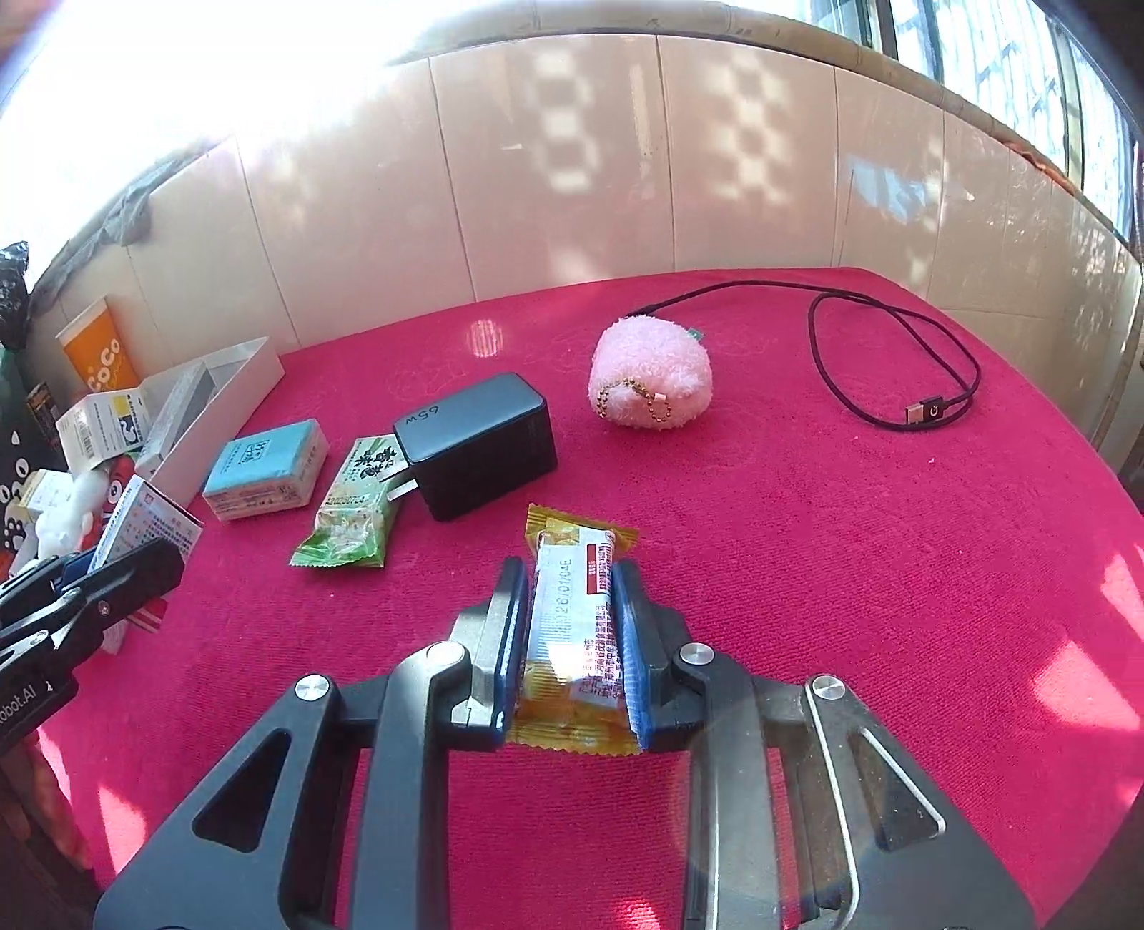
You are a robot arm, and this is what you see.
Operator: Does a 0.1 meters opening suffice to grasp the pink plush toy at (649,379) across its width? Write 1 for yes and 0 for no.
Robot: 1
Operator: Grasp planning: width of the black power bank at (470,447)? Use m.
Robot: 0.06 meters
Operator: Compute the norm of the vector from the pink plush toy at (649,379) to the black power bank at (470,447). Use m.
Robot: 0.09 meters
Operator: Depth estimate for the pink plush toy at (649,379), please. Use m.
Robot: 0.20 meters
